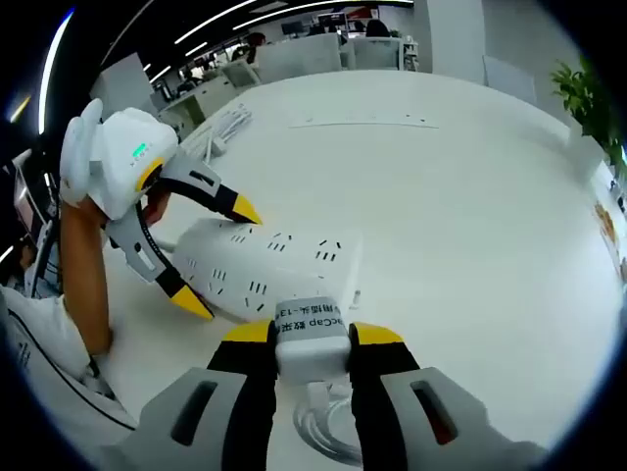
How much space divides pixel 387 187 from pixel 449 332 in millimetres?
167

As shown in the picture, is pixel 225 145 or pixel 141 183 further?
pixel 225 145

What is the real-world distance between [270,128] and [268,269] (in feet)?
1.170

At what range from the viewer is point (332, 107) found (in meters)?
0.409

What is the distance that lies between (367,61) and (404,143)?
1.642 metres

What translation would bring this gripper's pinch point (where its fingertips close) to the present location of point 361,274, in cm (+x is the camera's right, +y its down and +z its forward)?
(3.0, -2.1, 4.6)

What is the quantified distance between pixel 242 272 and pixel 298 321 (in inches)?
3.46

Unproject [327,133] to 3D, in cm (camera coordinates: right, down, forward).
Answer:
(2.6, -17.4, 32.9)

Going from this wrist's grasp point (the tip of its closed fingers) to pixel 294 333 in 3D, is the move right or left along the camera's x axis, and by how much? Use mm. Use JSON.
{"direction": "left", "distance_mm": 20}

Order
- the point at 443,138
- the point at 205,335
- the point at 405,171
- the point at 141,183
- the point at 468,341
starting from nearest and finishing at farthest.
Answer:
the point at 141,183, the point at 468,341, the point at 205,335, the point at 405,171, the point at 443,138

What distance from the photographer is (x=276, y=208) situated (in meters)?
0.244

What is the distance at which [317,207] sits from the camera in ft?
0.757

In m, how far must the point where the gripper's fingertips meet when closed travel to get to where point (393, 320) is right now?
0.056

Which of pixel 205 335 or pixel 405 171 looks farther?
pixel 405 171

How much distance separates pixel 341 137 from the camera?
312mm

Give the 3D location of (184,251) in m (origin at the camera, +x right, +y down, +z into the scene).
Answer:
(-0.142, 0.019, 0.197)

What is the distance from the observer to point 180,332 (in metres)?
0.172

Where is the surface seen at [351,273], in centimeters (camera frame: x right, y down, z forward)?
(2.8, 2.9, 15.1)

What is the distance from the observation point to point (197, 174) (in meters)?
0.165

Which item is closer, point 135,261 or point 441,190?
point 135,261

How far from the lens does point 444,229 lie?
0.586 feet

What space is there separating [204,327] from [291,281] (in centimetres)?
11.2

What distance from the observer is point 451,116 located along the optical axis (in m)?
0.316

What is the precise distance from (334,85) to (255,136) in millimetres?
357

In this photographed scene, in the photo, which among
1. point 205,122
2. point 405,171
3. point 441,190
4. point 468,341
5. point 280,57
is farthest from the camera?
point 280,57

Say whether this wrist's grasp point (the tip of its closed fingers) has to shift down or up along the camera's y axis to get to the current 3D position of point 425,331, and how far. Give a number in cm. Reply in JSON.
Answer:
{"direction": "down", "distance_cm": 2.1}

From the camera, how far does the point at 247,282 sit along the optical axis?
0.161m
